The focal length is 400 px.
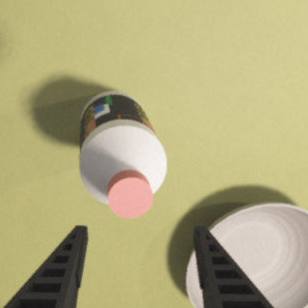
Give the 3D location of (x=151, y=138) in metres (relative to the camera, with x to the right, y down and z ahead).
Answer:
(-0.002, -0.012, 0.305)

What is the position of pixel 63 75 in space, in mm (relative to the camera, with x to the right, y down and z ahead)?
(-89, -77, 393)

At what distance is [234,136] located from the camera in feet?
1.47

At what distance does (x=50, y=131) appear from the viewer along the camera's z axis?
0.41 metres

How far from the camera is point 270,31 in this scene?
41.1 cm

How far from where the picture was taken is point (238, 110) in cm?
43.7

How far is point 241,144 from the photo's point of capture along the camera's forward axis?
453mm

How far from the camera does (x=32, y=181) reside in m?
0.43

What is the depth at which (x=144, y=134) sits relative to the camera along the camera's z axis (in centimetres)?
30.3

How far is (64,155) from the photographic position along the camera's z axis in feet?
1.39

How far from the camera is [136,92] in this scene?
412mm
